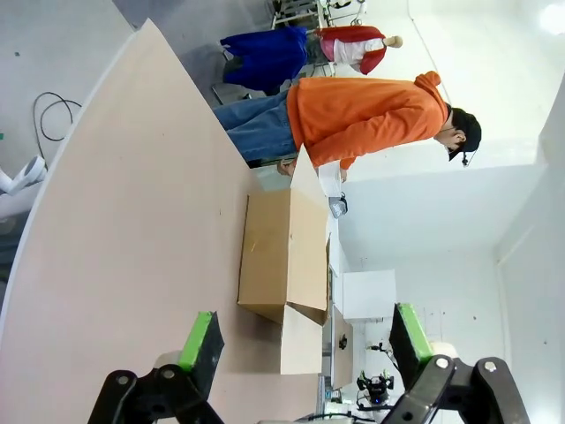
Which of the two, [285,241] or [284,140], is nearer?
[285,241]

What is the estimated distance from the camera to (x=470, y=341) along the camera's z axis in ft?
9.111

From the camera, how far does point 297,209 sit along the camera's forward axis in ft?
2.217

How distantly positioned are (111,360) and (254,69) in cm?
198.2

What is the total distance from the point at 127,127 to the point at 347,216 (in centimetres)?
252.0

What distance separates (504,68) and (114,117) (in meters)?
3.245

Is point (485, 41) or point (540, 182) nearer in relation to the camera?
point (540, 182)

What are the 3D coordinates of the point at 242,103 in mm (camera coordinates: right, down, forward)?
(-197, -552, 1496)

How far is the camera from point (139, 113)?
384mm

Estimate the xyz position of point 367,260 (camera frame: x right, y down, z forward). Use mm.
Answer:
(952, 484, 3482)

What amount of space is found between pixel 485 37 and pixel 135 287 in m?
3.678

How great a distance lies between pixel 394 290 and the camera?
242.7 centimetres

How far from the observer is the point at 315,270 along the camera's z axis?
661 millimetres

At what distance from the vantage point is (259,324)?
2.283 feet

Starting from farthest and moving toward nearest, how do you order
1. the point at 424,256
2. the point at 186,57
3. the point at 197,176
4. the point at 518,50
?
the point at 424,256 > the point at 518,50 > the point at 186,57 > the point at 197,176

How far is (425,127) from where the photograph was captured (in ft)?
3.898

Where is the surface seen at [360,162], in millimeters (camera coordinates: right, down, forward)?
(593, -415, 2366)

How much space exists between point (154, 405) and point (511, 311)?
3.579 meters

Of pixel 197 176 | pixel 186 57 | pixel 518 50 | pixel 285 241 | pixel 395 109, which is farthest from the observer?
pixel 518 50

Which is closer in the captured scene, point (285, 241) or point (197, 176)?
point (197, 176)

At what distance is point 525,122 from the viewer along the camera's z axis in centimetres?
199.2

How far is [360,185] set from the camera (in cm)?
236.3

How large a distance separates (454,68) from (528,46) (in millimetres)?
1058
